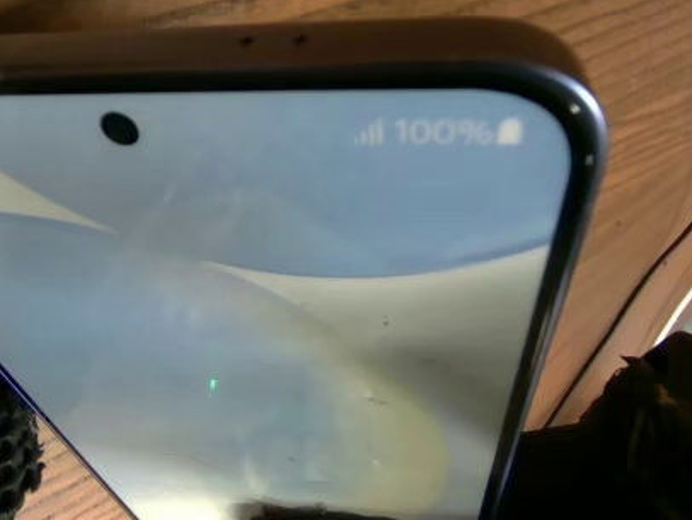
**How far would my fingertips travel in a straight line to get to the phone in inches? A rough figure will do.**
It's 2 inches.

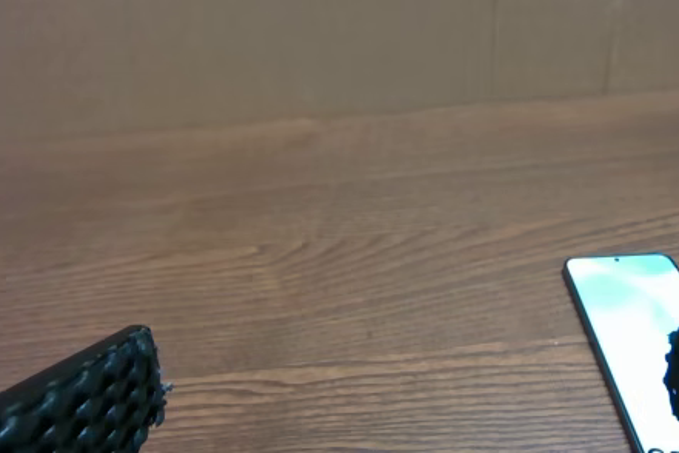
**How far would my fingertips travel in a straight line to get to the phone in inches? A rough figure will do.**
It's 11 inches.

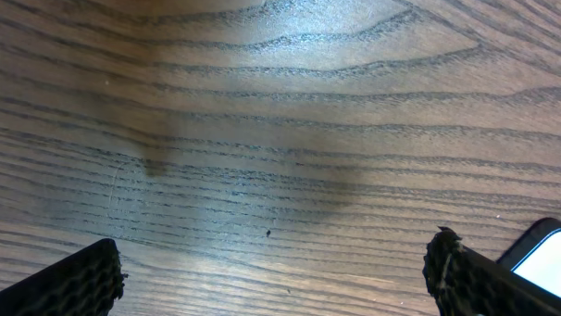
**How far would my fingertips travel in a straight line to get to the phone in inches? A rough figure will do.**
It's 6 inches.

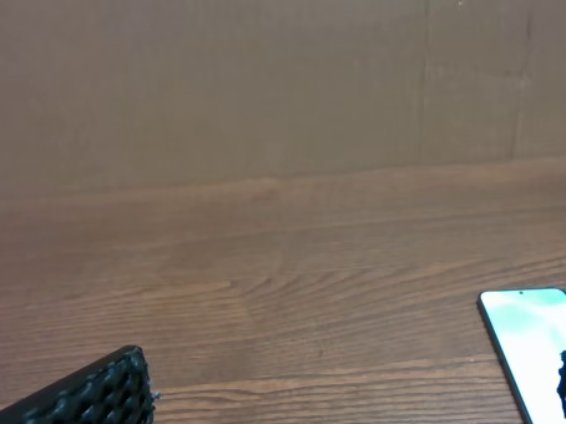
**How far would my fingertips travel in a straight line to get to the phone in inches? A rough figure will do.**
It's 11 inches.

